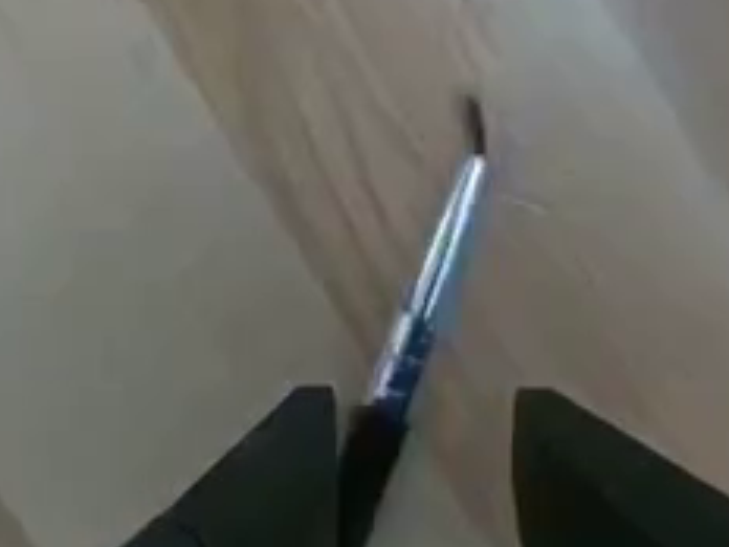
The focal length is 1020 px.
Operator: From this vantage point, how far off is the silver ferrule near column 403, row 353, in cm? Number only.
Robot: 11.4
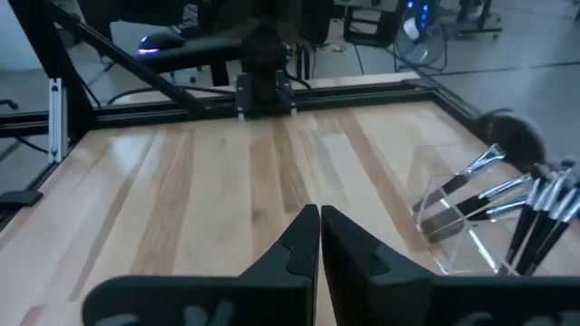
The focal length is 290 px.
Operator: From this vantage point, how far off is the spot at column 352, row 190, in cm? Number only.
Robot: 41.1
